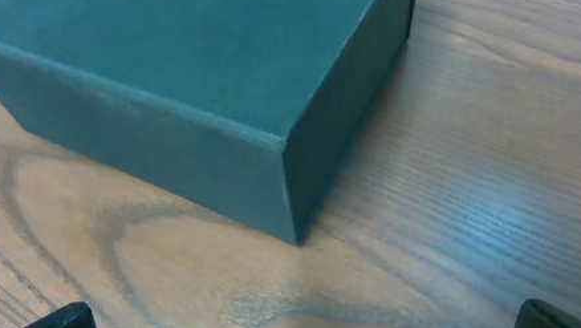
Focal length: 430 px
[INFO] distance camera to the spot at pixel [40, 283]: 8.7 in
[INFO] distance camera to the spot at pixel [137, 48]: 7.7 in
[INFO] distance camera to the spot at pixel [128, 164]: 9.5 in
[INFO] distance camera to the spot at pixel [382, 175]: 9.6 in
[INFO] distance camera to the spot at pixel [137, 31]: 8.0 in
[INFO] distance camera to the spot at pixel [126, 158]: 9.4 in
